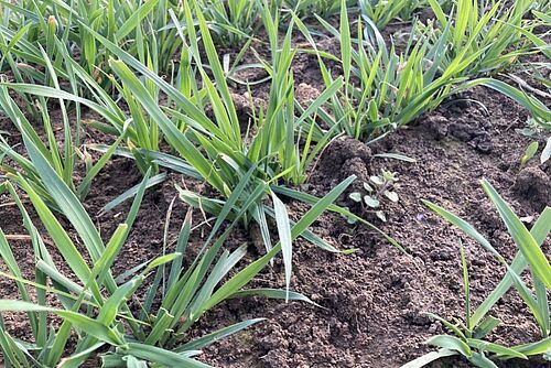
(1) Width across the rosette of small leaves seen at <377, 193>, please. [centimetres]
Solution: 3.8 centimetres
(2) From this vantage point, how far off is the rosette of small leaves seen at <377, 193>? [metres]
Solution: 0.726 metres
